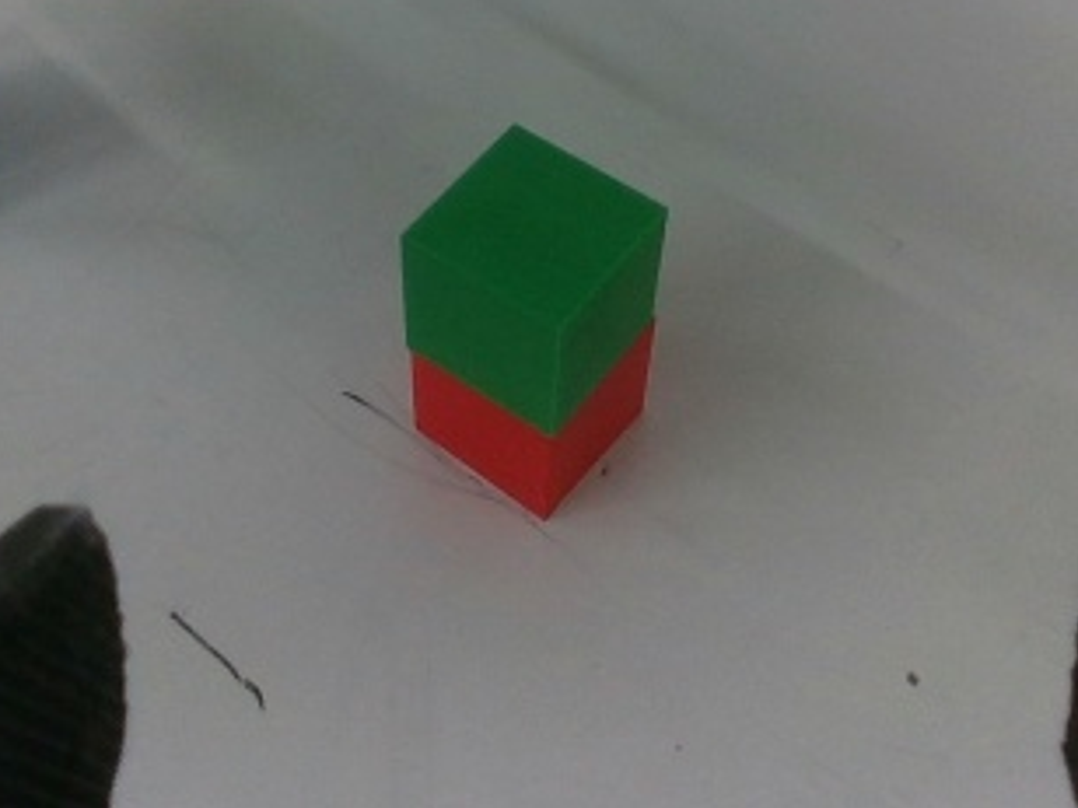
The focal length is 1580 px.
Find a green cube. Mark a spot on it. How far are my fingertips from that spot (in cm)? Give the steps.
Where the fingertips would meet: at (596, 627), depth: about 11.9 cm
Green cube: at (533, 246), depth: about 38.8 cm
Ahead = object depth - fingertip depth = 38.8 - 11.9 = 26.9 cm
Right of the fingertips: about 0.1 cm
Down from the fingertips: about -2.1 cm
Distance = sqrt(ahead^2 + right^2 + down^2) = sqrt(26.9^2 + 0.1^2 + (-2.1)^2) = 27.0 cm
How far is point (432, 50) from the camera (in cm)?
58.3
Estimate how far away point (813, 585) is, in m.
0.444
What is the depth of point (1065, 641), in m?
0.436
